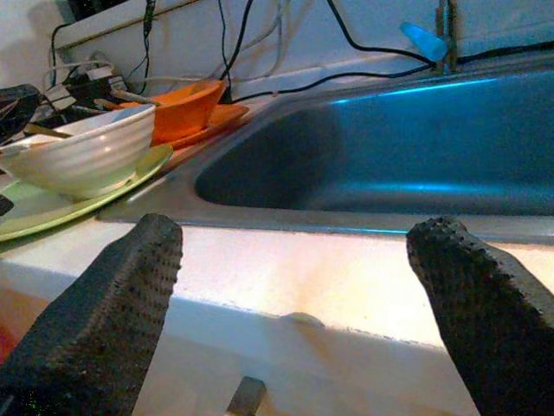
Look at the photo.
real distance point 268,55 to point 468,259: 652 millimeters
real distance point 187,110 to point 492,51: 448 millimeters
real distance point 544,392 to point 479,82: 491 millimeters
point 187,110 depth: 480 millimeters
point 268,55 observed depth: 655 millimeters
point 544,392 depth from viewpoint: 58 millimeters
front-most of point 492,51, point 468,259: Point 468,259
